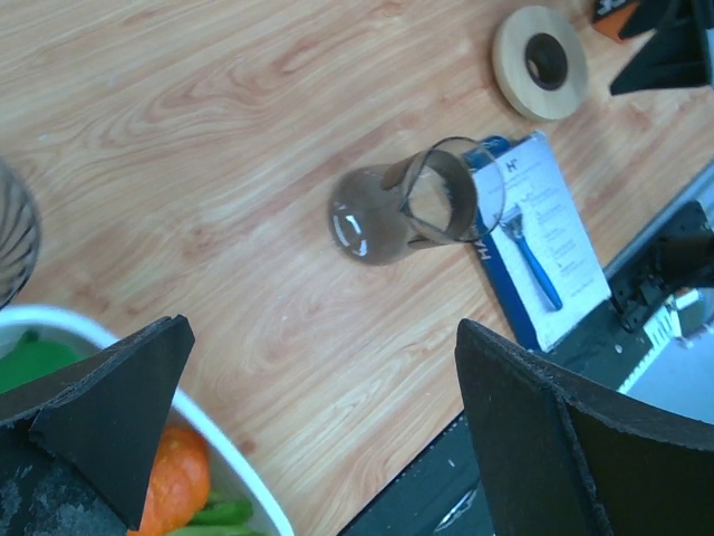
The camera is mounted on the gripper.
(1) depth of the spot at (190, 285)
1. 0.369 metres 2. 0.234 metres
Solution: 1. 0.369 metres
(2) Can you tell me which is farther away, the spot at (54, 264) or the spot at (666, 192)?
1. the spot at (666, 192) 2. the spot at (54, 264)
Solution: 1. the spot at (666, 192)
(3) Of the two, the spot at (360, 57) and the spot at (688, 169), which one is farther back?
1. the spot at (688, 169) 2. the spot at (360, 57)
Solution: 1. the spot at (688, 169)
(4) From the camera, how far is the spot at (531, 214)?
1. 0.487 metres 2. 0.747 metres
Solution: 1. 0.487 metres
